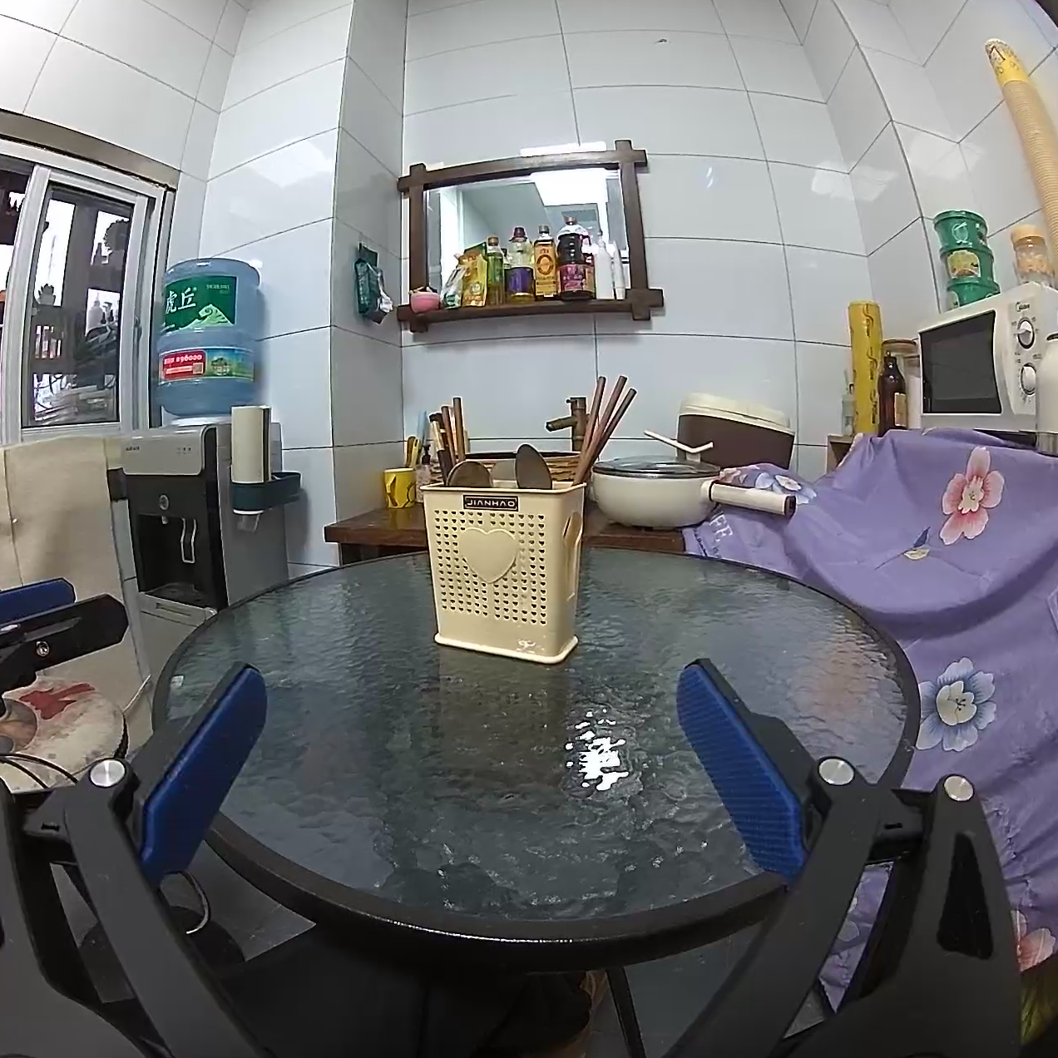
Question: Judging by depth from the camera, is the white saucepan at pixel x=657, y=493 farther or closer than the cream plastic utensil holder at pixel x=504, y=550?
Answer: farther

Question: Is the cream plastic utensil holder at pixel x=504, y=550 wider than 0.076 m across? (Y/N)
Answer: Y

